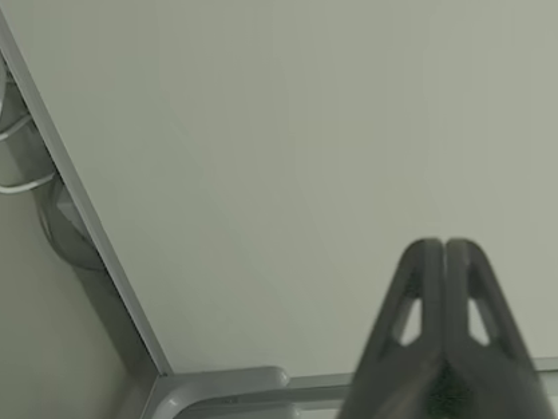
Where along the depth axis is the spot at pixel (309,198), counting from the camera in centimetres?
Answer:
80.1 cm
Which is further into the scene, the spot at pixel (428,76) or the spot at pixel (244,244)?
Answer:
The spot at pixel (244,244)
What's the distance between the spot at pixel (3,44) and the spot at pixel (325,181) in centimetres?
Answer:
36.2 cm
